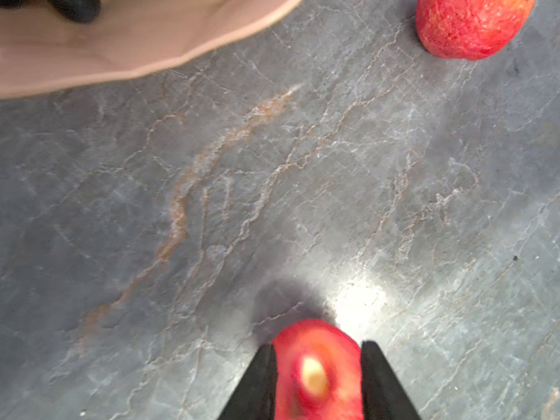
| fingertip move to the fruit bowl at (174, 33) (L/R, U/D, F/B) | left 54 mm, up 98 mm, forward 67 mm |
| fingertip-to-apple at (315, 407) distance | 29 mm |
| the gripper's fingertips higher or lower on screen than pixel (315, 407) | higher |
